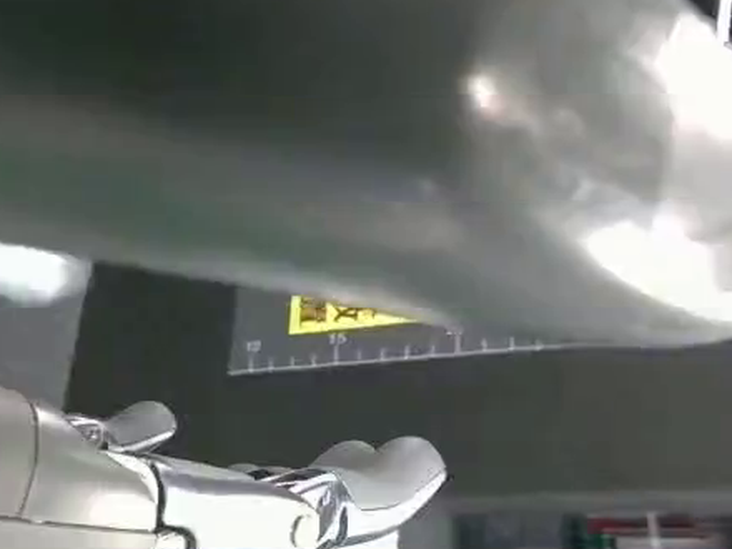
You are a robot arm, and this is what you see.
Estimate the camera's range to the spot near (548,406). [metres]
~0.245 m

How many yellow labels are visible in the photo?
There is one yellow label visible.

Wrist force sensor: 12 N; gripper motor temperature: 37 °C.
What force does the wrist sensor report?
The wrist sensor reports a force of 12 N.

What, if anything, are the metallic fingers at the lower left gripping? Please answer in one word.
Nothing

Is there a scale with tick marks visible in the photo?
Yes, there is.

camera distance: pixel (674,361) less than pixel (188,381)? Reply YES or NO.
YES

